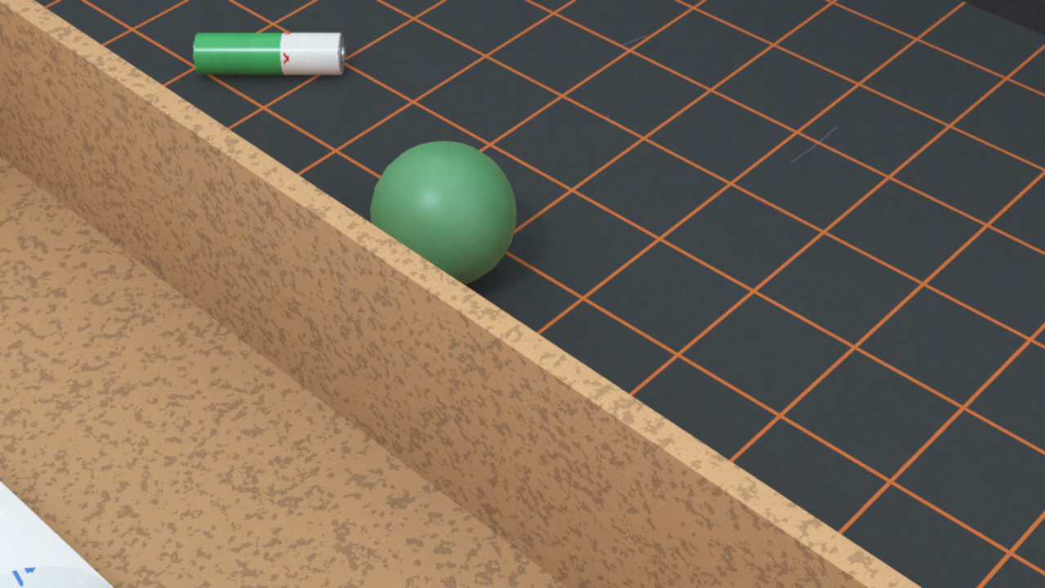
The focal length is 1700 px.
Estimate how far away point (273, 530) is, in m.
0.43
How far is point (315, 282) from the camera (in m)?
0.43
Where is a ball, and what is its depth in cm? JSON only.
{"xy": [447, 207], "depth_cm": 47.7}
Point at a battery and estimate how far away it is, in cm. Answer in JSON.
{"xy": [269, 53], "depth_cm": 57.8}
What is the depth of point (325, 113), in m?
0.57
